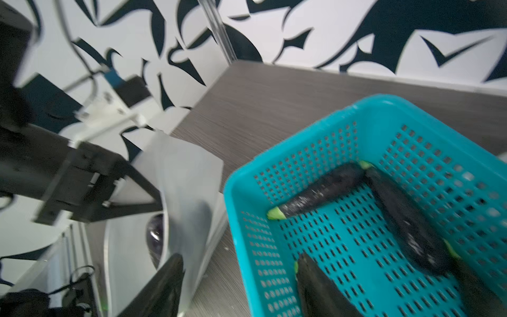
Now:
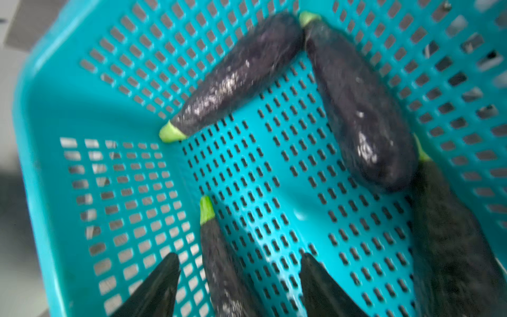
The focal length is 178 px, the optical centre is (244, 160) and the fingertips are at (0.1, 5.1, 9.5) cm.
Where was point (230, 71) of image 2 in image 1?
[324, 187]
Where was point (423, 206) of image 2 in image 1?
[464, 289]
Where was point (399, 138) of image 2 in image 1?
[434, 240]
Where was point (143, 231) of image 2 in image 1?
[265, 273]
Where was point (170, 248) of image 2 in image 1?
[278, 291]
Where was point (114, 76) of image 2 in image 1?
[262, 181]
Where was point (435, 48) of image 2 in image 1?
[448, 191]
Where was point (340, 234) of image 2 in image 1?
[407, 308]
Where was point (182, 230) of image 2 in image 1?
[285, 282]
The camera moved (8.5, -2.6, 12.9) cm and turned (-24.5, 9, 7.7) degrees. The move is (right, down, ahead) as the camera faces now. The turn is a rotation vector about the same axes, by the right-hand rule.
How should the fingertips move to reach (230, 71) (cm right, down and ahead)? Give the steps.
Match in image 1: (324, 187)
Lens distortion: small
Without the rotation = (324, 187) rotated by (24.5, -9, -7.7) degrees = (292, 101)
Shift in x = 292 - 230 = 62 px
Pixels from centre = 292 - 244 = 48 px
Depth = (focal length · move right - pixels from centre · move ahead) / shift = (178 · 8.5 - 48 · 12.9) / 62 = (1513 - 619.2) / 62 = 893.8 / 62 = 14.4 cm
Right of the camera ≈ -1.1 cm
Down from the camera ≈ -6.7 cm
From the fingertips = (right, down, depth) - fingertips = (-1.1, -6.7, 14.4) - (0.1, 5.1, 9.5) = (-1.2, -11.8, 4.9) cm
Between the fingers? no
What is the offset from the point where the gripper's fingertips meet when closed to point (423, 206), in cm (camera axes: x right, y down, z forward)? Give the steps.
Match in image 1: (464, 289)
Lens distortion: small, but non-square pixels can throw off triangulation
Depth ≈ 11.3 cm
Right of the camera ≈ 11.5 cm
Down from the camera ≈ 2.8 cm
From the fingertips = (right, down, depth) - fingertips = (11.5, 2.8, 11.3) - (0.1, 5.1, 9.5) = (11.4, -2.3, 1.8) cm
Between the fingers? no
